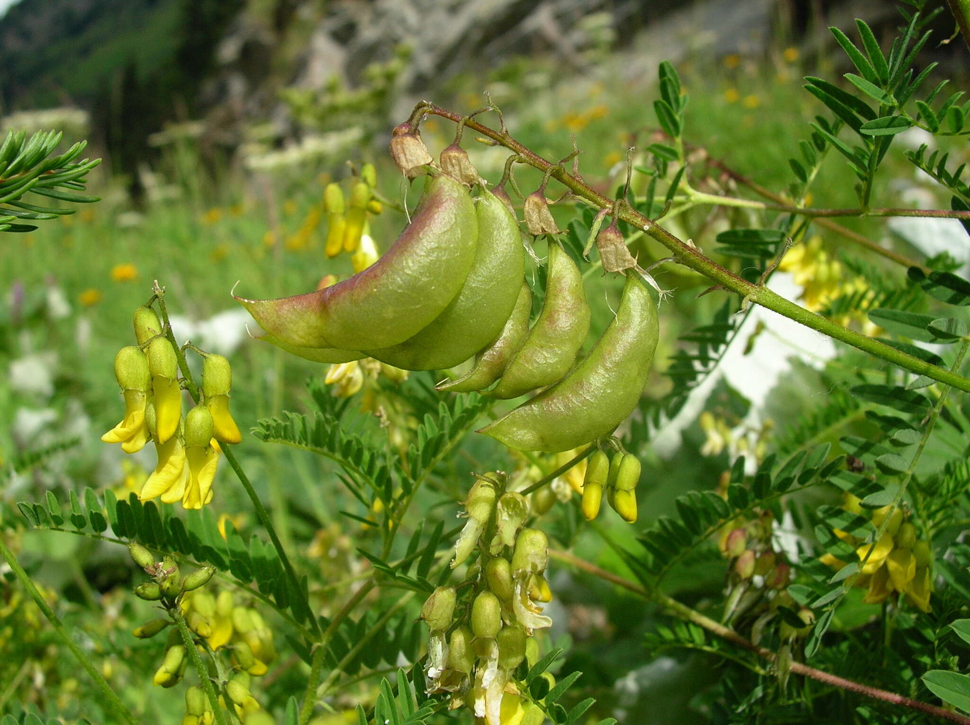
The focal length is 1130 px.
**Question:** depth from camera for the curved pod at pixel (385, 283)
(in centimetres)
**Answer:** 12.1 centimetres

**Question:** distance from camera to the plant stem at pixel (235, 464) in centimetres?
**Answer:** 14.0 centimetres

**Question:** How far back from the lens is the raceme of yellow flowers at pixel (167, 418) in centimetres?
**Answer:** 13.6 centimetres

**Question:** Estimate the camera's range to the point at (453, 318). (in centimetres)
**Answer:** 12.7 centimetres

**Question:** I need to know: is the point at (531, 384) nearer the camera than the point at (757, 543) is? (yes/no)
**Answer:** yes

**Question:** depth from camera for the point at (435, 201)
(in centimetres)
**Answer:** 12.3 centimetres

